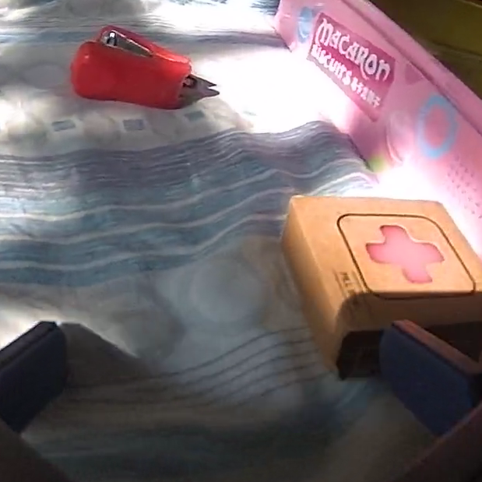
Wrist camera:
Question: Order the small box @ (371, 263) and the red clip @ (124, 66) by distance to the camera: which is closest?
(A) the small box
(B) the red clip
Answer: (A)

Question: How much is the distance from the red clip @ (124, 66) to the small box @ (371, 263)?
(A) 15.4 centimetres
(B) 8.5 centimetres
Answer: (A)

